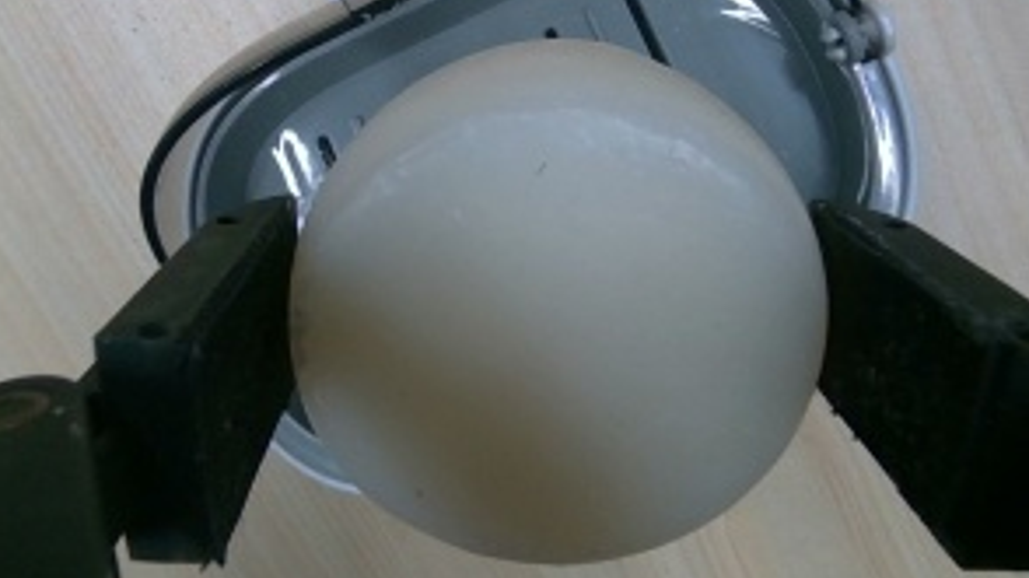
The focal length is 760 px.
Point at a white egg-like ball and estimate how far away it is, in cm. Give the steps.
Position in the image: (561, 299)
Endpoints: (292, 303), (824, 303)
Span in the image = 824 - 292 = 532 px
Physical span ~ 5.7 cm
Distance from the camera = focal length * physical span / span in the image = 760 * 5.7 / 532 = 8.1 cm
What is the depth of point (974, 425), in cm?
6.7
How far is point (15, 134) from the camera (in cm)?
18.4
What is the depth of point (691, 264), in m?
0.075
